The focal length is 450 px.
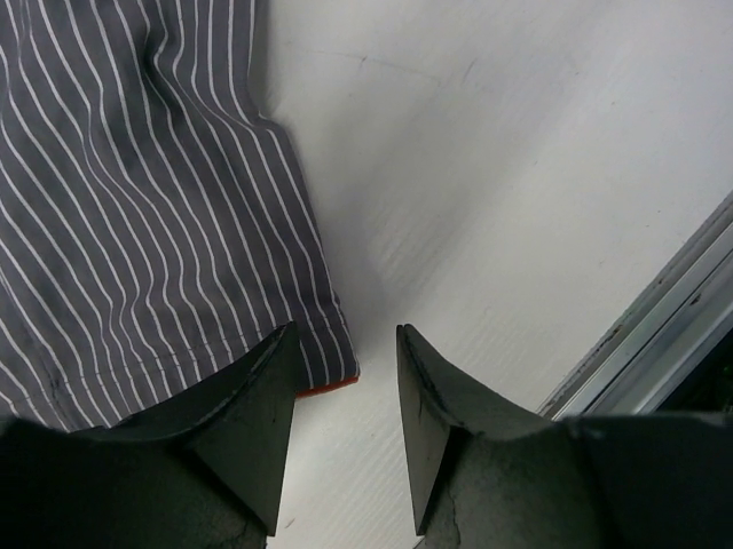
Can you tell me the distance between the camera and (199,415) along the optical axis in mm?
75

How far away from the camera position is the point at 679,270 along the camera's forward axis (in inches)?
7.53

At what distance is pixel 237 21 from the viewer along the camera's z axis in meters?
0.140

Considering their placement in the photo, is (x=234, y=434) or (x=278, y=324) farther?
(x=278, y=324)

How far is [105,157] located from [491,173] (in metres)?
0.130

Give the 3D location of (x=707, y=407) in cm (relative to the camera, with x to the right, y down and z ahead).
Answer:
(15.5, 6.0, 20.2)

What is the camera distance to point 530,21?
0.511 ft

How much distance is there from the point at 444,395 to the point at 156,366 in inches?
4.47

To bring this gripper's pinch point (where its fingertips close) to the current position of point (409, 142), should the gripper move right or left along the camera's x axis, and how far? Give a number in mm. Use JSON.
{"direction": "right", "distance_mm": 20}

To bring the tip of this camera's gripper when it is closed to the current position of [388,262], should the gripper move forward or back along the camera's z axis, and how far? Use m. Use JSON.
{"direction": "forward", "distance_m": 0.020}

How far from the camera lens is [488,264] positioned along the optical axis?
175 mm

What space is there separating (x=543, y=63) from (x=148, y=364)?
0.176 m

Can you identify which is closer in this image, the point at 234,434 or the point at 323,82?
the point at 234,434

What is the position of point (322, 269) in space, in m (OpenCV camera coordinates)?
(-0.016, -0.003, 0.161)

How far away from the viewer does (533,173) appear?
16.9 centimetres

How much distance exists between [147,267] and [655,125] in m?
0.194

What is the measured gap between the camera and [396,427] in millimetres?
186

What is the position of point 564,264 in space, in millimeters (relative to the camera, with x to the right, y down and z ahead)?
(79, -5, 180)

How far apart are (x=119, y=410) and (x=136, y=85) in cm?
10.9

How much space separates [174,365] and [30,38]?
0.109 meters

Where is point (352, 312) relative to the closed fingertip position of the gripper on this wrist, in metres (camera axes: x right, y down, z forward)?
(-0.001, -0.003, 0.023)

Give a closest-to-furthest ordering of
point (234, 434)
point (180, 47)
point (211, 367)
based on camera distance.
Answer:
1. point (234, 434)
2. point (180, 47)
3. point (211, 367)

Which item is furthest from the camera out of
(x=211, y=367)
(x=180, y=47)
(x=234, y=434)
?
(x=211, y=367)

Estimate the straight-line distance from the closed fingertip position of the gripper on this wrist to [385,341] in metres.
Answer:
0.031

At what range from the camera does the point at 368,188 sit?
0.161 meters

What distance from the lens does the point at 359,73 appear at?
0.152 meters

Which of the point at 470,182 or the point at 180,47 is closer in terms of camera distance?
the point at 180,47
